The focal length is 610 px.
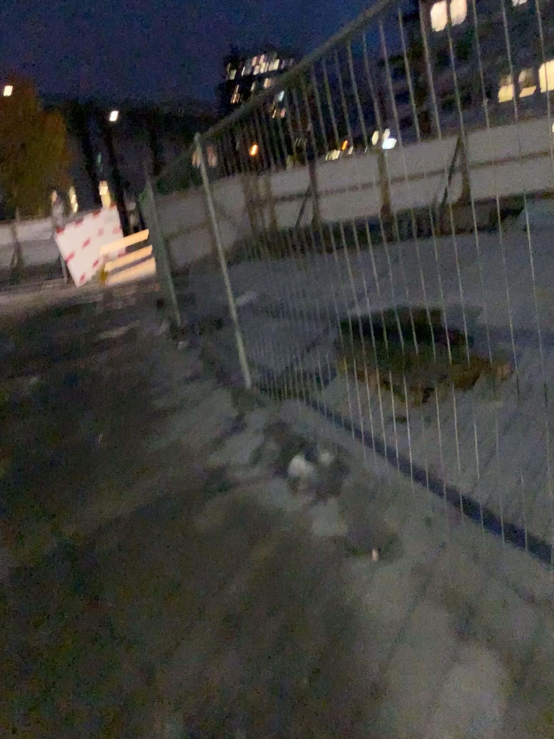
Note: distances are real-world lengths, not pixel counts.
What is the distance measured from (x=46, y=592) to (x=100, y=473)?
1.38 m

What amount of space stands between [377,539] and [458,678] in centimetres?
83

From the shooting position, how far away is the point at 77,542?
10.5 feet

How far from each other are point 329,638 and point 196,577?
749 millimetres

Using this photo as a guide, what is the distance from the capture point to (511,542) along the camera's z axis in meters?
2.43

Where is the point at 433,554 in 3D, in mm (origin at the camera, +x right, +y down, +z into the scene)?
(627, 770, 2447)

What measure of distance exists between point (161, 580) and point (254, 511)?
645 mm

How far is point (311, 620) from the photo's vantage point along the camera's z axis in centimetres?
224

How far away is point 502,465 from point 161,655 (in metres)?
1.86

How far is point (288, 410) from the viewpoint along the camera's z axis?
3.76 metres

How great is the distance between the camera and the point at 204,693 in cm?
200

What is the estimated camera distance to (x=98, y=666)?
2213 millimetres

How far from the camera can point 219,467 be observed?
3.85 metres

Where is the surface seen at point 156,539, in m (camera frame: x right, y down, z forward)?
(-0.60, 0.90, 3.08)

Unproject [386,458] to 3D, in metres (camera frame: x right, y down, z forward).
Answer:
(0.48, 0.42, 2.64)

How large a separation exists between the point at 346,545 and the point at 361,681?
0.78 m

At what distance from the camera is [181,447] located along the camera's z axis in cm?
432

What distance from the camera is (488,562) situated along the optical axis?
2244mm
